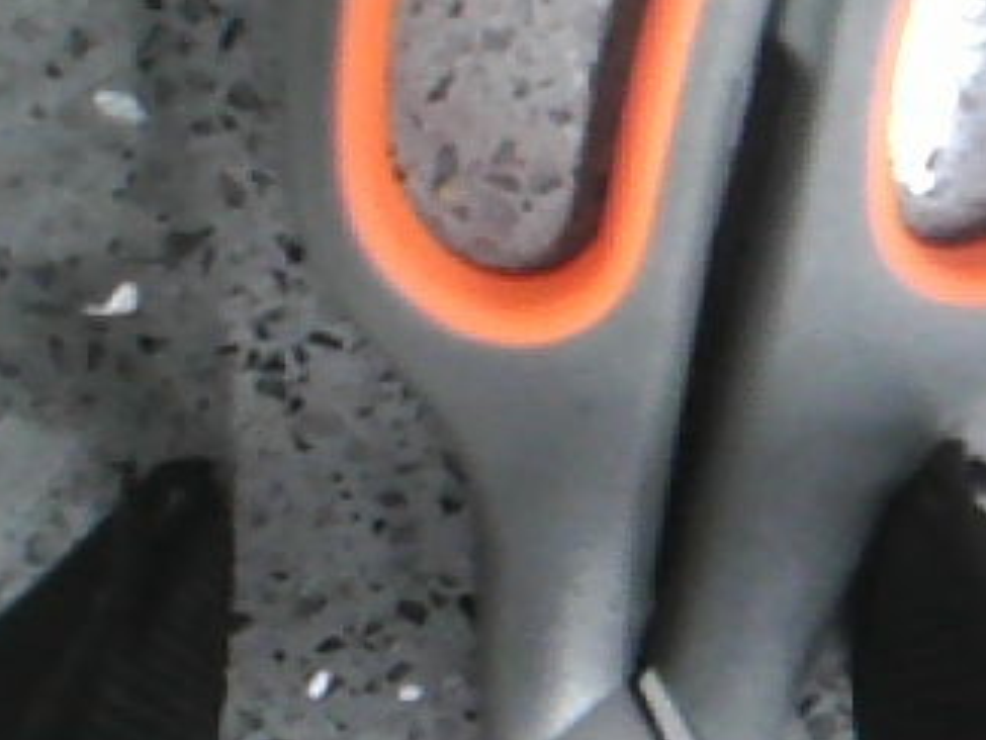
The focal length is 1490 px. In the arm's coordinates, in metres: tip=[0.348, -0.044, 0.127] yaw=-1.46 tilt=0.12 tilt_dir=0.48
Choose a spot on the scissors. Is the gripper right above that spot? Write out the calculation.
Scissors: pixel (641, 683)
Where the gripper would land: (546, 572)
Gap right in the image ≈ 0.009 m
Gap up in the image ≈ -0.010 m
Image right, in the arm's axes = (cos(yaw), sin(yaw)) = (cos(-1.46), sin(-1.46)) = (0.111, -0.994)
Image up, in the arm's axes = (-sin(yaw), cos(yaw)) = (0.994, 0.111)
Move = gap right · image right + gap up · image up = 0.009 · (0.111, -0.994) + (-0.010) · (0.994, 0.111) = (-0.009, -0.010) m
Goal = tip + move = (0.348, -0.044) + (-0.009, -0.010) = (0.339, -0.054) m
Distance to move = √((-0.009)² + (-0.010)²) = 0.013 m
Lined up (within 0.02 m)? 0.013 < 0.02, so yes
